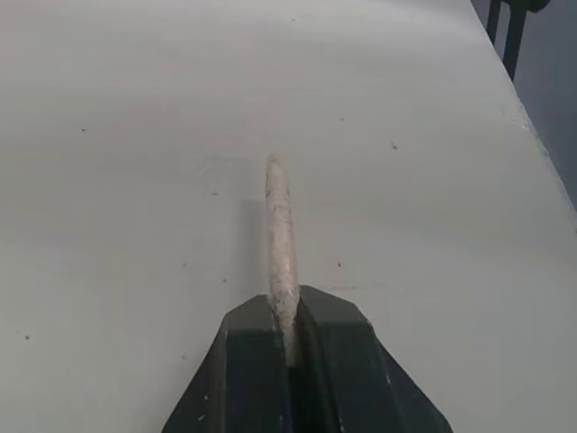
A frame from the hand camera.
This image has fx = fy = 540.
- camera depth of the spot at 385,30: 22.5 centimeters
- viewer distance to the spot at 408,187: 15.7 centimeters
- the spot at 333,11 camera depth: 22.6 centimeters
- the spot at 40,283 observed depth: 10.8 centimeters
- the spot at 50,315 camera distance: 10.3 centimeters
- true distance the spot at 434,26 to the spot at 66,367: 20.5 centimeters
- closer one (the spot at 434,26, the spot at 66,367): the spot at 66,367
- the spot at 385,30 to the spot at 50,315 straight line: 17.5 centimeters
